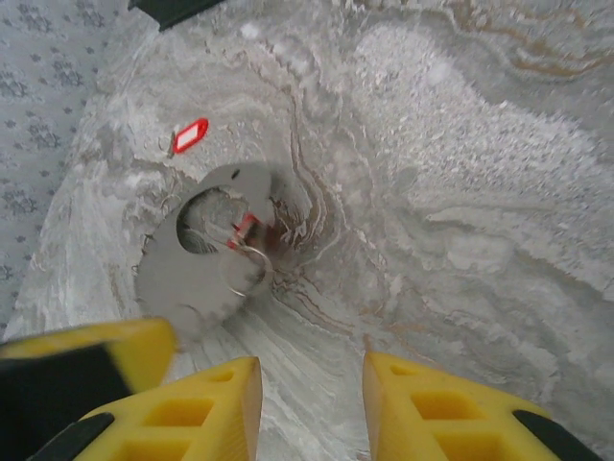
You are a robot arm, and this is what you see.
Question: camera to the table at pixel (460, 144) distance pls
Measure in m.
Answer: 0.166

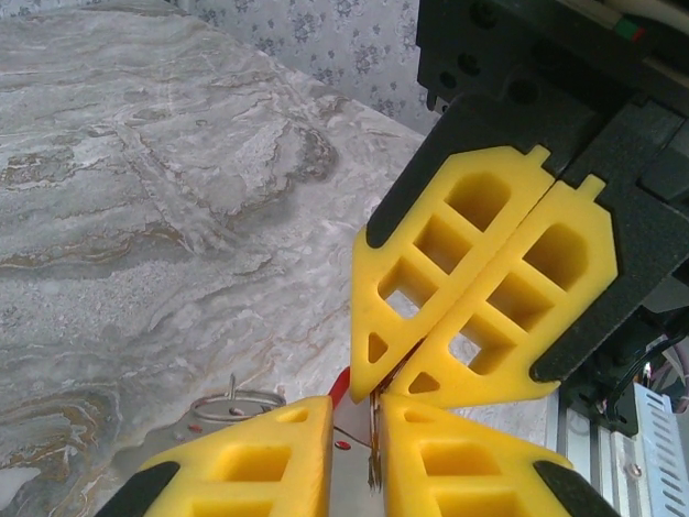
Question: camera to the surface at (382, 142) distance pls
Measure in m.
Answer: 0.581

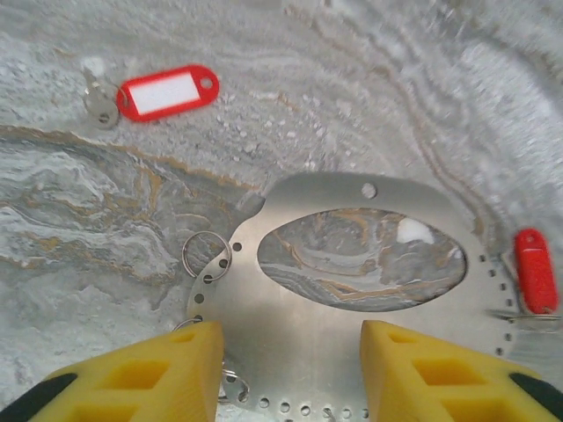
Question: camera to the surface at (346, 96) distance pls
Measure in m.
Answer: 0.189

